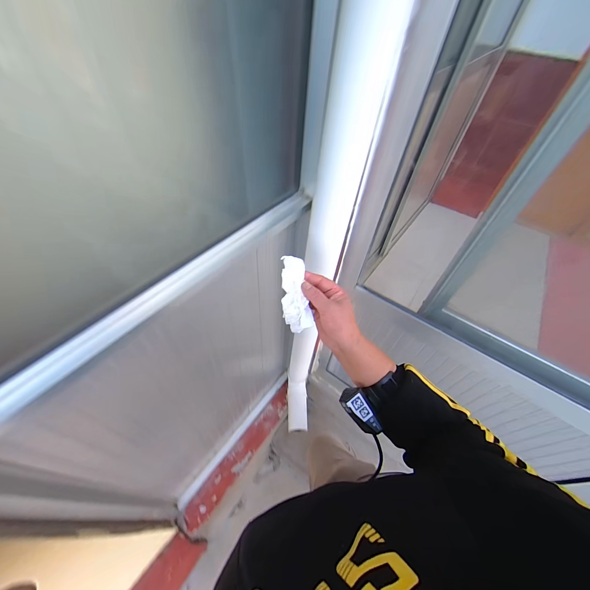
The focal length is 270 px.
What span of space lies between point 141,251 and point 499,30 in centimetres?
166.1

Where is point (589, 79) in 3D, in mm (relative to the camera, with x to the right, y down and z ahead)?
(351, -257, 319)

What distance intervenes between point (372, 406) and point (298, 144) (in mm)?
439

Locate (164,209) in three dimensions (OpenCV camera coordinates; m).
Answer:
(-0.438, -0.288, 0.896)

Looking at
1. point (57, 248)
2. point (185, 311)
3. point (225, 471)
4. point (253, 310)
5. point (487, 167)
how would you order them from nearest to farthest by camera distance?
point (185, 311) → point (253, 310) → point (57, 248) → point (225, 471) → point (487, 167)

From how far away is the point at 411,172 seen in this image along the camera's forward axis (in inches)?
47.87

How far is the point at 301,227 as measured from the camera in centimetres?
59.1

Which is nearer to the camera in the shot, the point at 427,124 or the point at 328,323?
the point at 328,323

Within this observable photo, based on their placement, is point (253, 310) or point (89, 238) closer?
point (253, 310)

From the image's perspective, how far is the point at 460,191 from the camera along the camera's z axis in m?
1.79

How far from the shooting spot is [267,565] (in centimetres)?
30.7

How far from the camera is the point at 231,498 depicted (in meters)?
1.08

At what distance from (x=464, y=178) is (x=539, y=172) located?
1672mm

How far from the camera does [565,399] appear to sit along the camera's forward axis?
54.7 centimetres

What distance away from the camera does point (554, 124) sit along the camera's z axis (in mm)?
362

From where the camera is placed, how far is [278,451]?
45.40 inches

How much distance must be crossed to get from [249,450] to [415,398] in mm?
806

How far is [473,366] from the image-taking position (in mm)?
629

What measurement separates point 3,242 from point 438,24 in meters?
0.90

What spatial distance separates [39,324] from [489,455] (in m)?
0.94

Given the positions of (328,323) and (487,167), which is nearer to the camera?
(328,323)

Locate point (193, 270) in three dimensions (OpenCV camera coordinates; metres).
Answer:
(-0.148, -0.036, 0.388)

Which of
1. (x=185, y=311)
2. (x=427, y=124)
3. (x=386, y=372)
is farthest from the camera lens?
(x=427, y=124)
